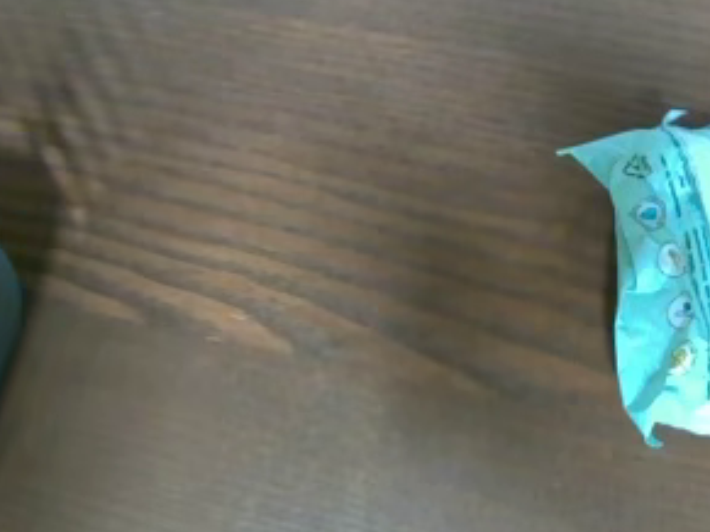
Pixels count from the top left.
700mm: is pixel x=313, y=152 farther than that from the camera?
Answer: no
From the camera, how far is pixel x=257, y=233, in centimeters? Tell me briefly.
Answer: Seen from the camera, pixel x=257, y=233 lies at a depth of 31.7cm.
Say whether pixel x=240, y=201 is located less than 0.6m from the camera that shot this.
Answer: yes
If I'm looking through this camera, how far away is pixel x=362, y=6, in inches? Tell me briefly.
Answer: Measured from the camera, pixel x=362, y=6 is 13.6in away.
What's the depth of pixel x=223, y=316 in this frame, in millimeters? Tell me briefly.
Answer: Pixel x=223, y=316 lies at roughly 308mm from the camera.
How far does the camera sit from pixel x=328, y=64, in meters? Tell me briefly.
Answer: The range from the camera to pixel x=328, y=64 is 0.339m.
